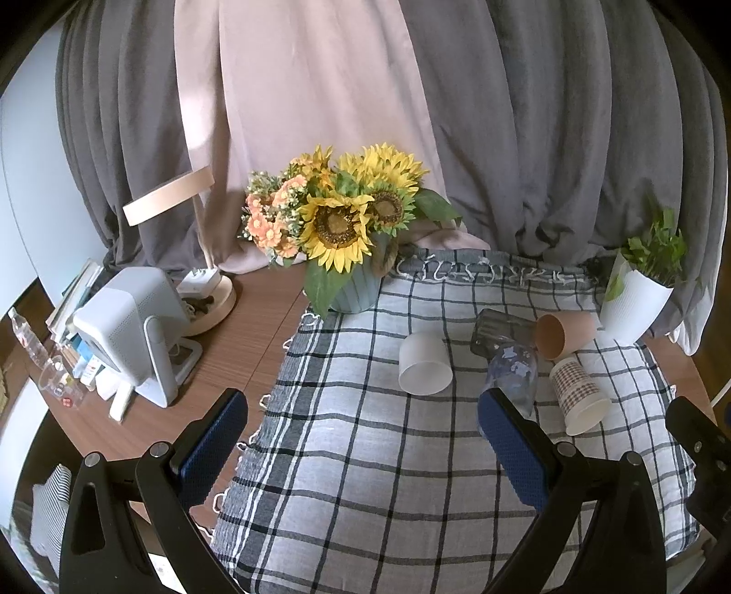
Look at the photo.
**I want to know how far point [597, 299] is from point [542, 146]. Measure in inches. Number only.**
13.6

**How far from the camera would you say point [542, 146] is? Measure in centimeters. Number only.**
35.4

